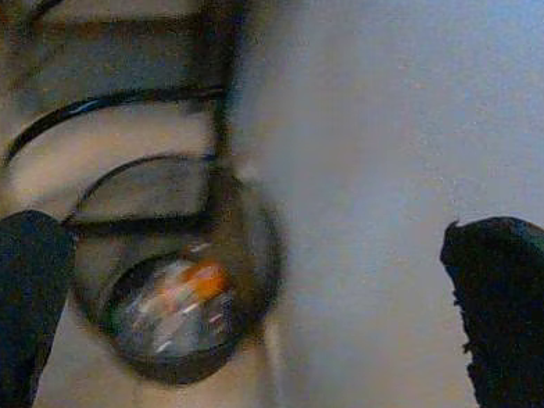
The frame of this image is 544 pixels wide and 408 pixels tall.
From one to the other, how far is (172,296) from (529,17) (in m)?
0.651

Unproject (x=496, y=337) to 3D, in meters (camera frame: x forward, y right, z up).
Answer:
(0.091, 0.034, -0.021)

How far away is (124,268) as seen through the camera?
0.820m

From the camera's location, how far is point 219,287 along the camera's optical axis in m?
0.818

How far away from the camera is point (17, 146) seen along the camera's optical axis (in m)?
0.663

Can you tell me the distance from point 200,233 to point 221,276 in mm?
76

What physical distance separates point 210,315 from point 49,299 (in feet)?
2.409

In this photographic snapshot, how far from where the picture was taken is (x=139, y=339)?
767 mm

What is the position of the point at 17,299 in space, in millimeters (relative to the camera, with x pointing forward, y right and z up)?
(75, -35, -13)

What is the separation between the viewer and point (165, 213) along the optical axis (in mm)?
839

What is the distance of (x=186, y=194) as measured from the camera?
0.805 meters

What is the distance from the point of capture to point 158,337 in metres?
0.784

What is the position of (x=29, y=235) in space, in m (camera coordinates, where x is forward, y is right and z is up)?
(0.085, -0.038, -0.005)

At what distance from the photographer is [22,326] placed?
0.246 ft

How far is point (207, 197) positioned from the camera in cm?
80.9
